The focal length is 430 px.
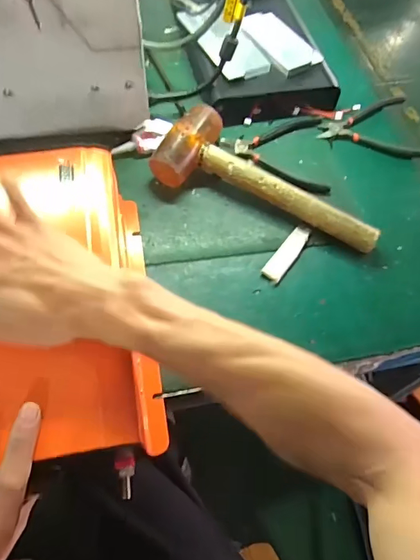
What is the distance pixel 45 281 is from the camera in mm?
306

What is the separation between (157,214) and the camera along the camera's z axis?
0.517 metres

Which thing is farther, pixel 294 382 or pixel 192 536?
pixel 192 536

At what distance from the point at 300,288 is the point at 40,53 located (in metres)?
0.383

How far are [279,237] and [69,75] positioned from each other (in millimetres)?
306

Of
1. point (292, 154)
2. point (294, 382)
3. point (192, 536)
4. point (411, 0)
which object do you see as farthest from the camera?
point (411, 0)

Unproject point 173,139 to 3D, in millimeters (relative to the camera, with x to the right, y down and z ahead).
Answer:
(-43, -165, 509)

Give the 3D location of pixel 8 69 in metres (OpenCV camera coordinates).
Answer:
(-0.224, -0.235, 0.480)

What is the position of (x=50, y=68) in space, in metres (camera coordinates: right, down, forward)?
(-0.180, -0.238, 0.486)

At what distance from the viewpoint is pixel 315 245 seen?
1.661ft

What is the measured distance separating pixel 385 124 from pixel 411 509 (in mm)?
1684

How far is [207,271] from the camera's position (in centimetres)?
48.6

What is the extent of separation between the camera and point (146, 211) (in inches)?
20.34

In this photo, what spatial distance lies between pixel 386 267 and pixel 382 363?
0.369ft

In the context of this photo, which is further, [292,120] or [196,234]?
[292,120]

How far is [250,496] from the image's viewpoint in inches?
38.28

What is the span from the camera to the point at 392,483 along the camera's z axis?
27.1cm

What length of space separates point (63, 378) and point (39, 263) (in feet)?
0.287

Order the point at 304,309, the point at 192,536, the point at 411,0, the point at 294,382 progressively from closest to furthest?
the point at 294,382 → the point at 304,309 → the point at 192,536 → the point at 411,0

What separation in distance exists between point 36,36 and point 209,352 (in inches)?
15.34

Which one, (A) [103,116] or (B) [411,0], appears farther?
(B) [411,0]

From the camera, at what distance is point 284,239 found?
1.638ft

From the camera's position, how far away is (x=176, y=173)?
51.0 centimetres
